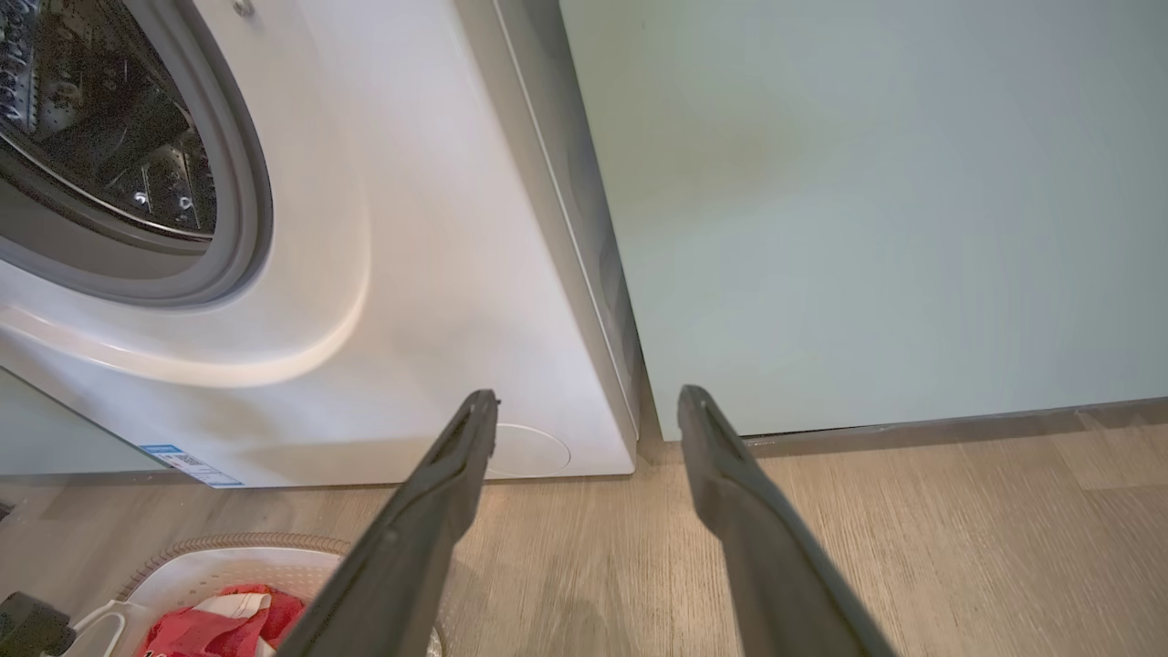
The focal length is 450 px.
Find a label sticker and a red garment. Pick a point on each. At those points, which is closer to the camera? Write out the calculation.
Label sticker: pixel (168, 453), depth: about 52.8 cm
Red garment: pixel (237, 621), depth: about 36.9 cm
Depths: 36.9 < 52.8
Closer to the camera: red garment
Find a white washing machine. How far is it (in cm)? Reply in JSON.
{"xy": [310, 247], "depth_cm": 29.0}
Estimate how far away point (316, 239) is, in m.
0.28
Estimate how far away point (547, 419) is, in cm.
38.9
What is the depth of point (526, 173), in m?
0.22
